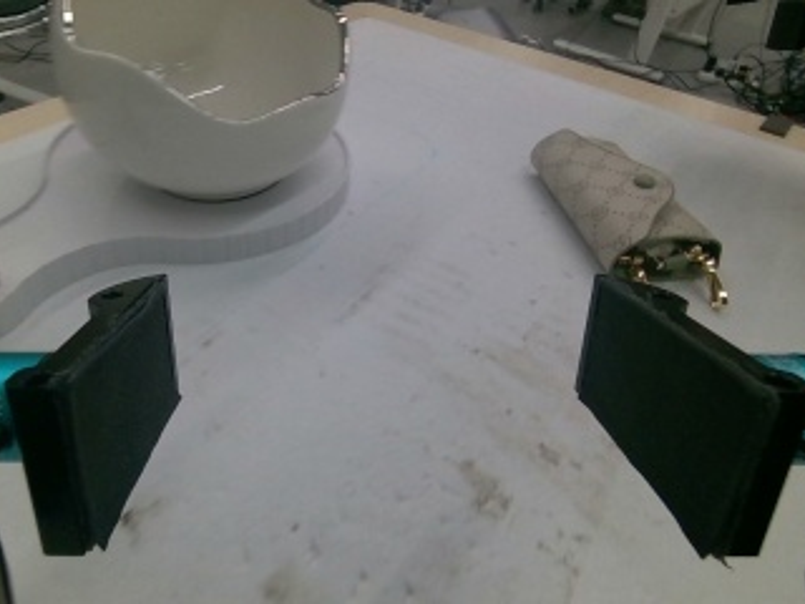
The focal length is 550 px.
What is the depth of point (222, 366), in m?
0.22
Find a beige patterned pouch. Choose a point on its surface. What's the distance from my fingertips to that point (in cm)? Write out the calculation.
Where the fingertips would meet: at (376, 338), depth ~ 11.4 cm
Beige patterned pouch: at (645, 237), depth ~ 26.4 cm
Ahead = object depth - fingertip depth = 26.4 - 11.4 = 15.0 cm
Right of the fingertips ~ 14.4 cm
Down from the fingertips ~ -3.9 cm
Straight-line distance = sqrt(ahead**2 + right**2 + down**2) = sqrt(15.0**2 + 14.4**2 + (-3.9)**2) = 21.2 cm
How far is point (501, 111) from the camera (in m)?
0.43
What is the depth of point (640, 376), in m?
0.09
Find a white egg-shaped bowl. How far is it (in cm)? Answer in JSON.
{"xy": [202, 81], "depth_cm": 31.2}
